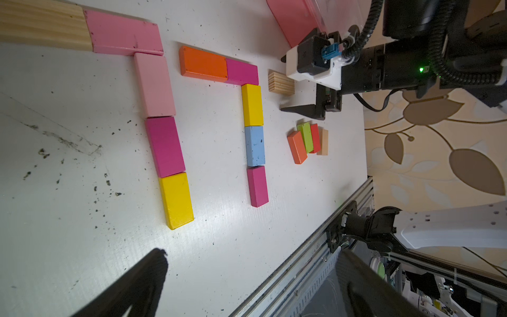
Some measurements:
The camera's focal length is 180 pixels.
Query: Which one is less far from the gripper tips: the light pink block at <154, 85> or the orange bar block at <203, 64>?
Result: light pink block
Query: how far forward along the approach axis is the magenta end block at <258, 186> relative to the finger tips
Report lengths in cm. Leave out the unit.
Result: 17.6
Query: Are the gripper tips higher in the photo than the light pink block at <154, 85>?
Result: no
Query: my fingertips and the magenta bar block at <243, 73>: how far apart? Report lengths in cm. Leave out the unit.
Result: 24.2
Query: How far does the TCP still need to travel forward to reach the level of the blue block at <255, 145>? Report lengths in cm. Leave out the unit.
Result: 19.8
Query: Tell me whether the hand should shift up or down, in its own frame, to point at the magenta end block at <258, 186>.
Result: down
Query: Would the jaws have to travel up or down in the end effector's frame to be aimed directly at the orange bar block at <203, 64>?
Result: up
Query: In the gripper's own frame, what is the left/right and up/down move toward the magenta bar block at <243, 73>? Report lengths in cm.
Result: left by 1.4; up by 7.4
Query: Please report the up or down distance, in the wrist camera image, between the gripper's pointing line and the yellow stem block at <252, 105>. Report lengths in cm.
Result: up by 3.1
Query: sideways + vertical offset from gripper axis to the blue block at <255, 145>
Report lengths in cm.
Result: right by 0.5; down by 2.4
